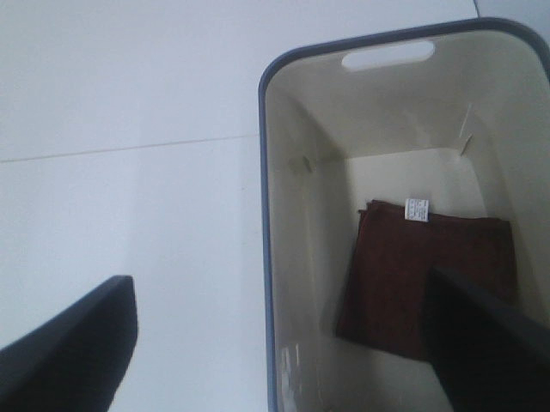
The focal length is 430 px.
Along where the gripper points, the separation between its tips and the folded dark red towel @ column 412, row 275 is 32 centimetres.
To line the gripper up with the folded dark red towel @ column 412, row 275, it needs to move 16 centimetres right.
